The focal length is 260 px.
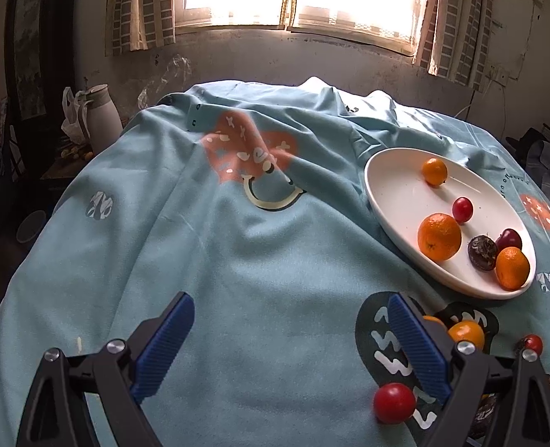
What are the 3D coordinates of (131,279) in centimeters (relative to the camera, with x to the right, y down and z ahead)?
(-12.2, 4.7, 18.9)

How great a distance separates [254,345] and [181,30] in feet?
3.821

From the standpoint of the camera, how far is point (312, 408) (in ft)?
0.440

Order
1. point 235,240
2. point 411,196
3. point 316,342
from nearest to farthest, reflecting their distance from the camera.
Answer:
point 316,342, point 235,240, point 411,196

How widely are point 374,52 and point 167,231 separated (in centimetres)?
105.8

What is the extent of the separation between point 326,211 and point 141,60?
1.189 meters

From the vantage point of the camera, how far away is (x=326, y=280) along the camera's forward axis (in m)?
0.203

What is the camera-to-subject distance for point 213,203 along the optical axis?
0.236m

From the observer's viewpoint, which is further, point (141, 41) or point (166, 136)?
point (141, 41)

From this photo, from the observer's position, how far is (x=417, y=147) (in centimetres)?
37.3

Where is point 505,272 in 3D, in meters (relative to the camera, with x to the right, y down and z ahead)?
(0.222, 0.049, 0.169)

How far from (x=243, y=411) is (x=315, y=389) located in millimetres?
50

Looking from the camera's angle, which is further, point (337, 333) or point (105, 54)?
point (105, 54)

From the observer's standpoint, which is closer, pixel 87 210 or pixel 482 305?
pixel 482 305

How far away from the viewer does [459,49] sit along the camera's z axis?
1.930 ft

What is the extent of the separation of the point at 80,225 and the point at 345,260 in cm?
27.2

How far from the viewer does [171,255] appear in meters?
0.206

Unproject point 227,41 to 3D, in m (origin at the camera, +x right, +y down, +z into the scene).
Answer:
(-0.209, -0.748, 0.853)

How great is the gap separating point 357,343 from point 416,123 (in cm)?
51.3

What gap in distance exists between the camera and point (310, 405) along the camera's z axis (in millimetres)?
135

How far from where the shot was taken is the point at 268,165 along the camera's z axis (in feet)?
0.927

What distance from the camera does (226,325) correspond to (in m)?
0.172

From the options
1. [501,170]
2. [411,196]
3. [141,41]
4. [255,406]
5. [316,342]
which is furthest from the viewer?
[141,41]
